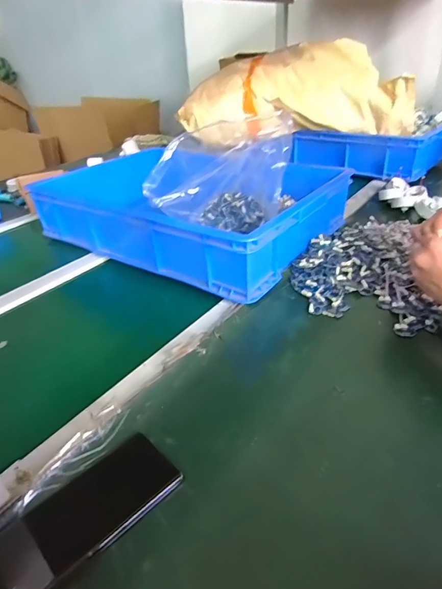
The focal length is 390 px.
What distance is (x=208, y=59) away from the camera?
2.200 meters

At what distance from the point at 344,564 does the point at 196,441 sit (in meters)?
0.174

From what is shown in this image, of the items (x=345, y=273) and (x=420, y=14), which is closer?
(x=345, y=273)

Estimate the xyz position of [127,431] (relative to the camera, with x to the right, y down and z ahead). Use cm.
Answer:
(-10.2, 15.0, 42.3)

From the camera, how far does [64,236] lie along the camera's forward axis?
2.855ft

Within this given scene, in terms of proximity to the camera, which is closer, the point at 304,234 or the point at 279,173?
the point at 279,173

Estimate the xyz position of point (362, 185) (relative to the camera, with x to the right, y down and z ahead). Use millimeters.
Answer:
(429, -331, 1174)

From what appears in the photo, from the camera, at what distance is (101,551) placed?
1.074 ft

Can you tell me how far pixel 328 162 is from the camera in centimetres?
118.3

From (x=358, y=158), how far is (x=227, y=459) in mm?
1002

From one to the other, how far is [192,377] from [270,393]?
0.329 ft

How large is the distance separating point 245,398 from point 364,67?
3.546 ft

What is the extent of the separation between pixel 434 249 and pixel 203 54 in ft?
7.100

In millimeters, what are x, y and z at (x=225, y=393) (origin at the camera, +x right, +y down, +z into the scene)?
(5, 123, 477)

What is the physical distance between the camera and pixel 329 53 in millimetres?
1145

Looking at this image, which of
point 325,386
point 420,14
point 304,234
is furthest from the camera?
point 420,14

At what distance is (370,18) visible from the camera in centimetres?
150.6

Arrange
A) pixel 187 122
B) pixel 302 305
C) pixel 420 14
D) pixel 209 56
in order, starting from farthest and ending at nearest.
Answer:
1. pixel 209 56
2. pixel 420 14
3. pixel 187 122
4. pixel 302 305

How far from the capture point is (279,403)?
470 mm

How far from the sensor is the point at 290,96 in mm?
1119

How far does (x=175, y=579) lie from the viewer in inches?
12.46

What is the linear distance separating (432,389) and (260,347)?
0.732 ft

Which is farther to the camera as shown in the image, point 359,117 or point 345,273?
point 359,117
